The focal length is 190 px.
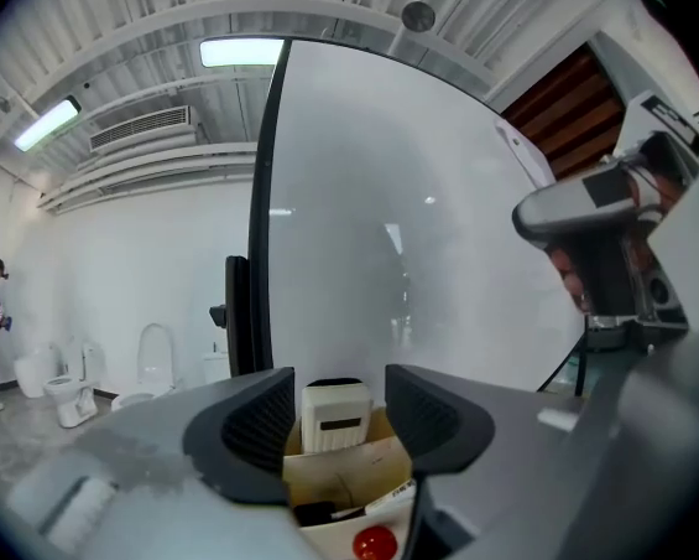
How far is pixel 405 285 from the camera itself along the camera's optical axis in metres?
0.215

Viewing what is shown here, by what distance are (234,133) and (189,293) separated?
1.715 meters

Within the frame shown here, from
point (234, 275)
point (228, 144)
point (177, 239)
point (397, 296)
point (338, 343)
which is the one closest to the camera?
point (234, 275)

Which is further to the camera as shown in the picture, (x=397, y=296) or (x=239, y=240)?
(x=239, y=240)

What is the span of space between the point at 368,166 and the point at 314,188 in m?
0.081

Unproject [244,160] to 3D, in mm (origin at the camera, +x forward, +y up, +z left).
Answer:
(1422, 1142, 992)

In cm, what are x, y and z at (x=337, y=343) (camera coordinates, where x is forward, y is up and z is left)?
(17.9, -6.3, 1.2)

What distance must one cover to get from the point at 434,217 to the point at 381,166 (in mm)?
101

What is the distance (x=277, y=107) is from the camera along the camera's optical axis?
18.4 cm

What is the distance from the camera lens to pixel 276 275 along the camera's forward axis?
166 mm

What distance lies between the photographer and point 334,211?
194mm

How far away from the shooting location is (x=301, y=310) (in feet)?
0.561

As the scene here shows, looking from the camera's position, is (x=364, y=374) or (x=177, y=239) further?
(x=177, y=239)

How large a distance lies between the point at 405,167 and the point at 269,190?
0.189 meters

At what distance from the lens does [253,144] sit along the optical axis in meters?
1.321

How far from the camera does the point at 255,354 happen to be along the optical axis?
0.490 ft

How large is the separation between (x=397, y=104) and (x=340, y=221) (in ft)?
0.929

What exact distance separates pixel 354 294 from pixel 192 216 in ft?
7.366

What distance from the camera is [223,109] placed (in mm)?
1098

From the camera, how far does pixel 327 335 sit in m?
0.176

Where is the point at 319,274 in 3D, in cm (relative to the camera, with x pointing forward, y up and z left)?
(18.1, 0.5, 2.9)

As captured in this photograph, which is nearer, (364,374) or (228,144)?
(364,374)

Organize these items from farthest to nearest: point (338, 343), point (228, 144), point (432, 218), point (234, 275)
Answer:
point (228, 144) > point (432, 218) > point (338, 343) > point (234, 275)
